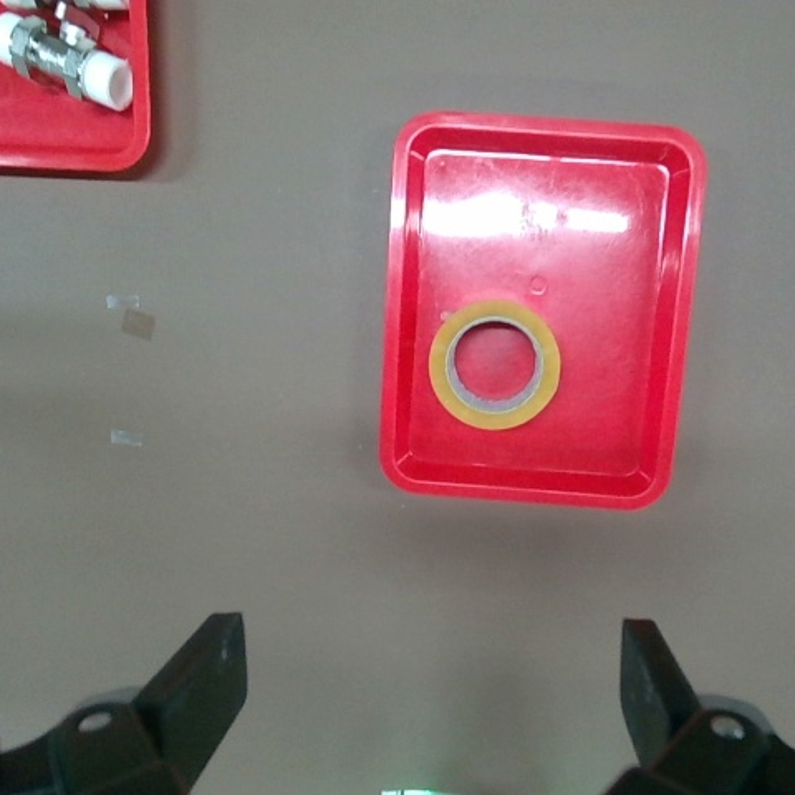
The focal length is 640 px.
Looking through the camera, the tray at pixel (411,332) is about 585 mm away.
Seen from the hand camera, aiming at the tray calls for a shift up.
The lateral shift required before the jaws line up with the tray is 48 mm left.
